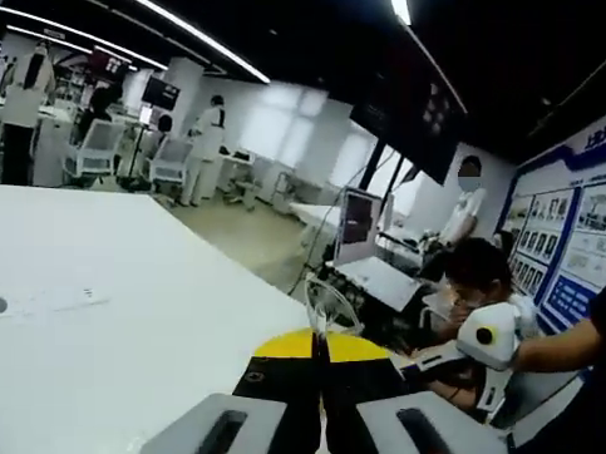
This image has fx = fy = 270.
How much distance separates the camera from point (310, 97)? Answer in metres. 4.87
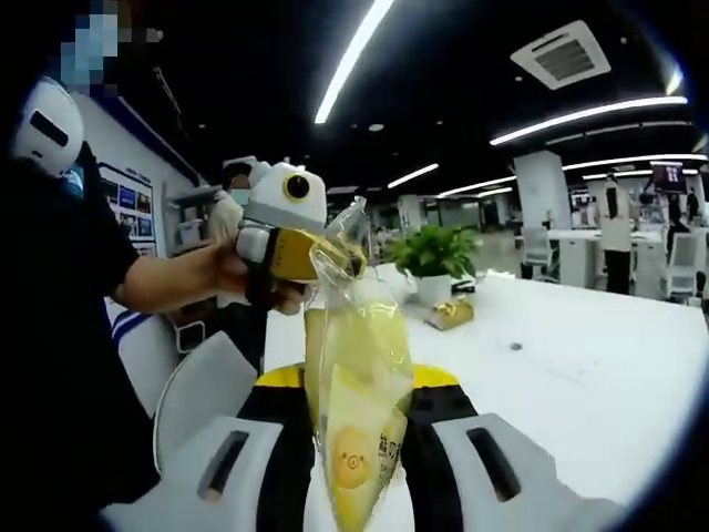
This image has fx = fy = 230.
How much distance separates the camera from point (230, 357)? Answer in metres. 0.46
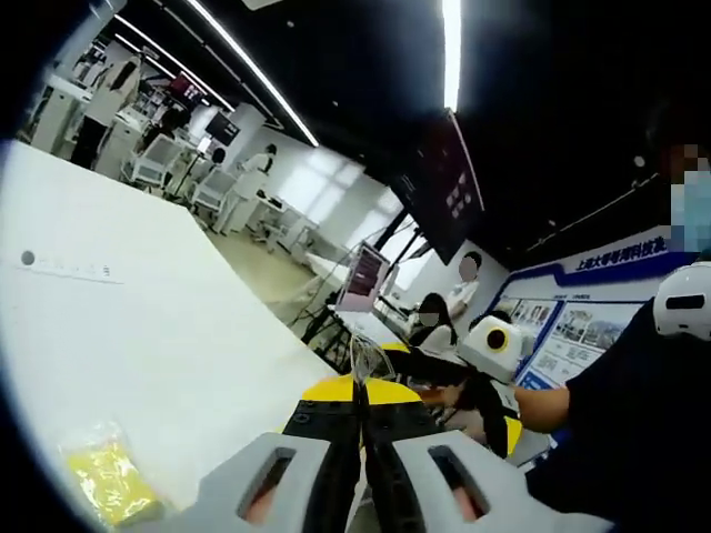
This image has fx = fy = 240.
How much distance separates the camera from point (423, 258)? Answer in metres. 4.56
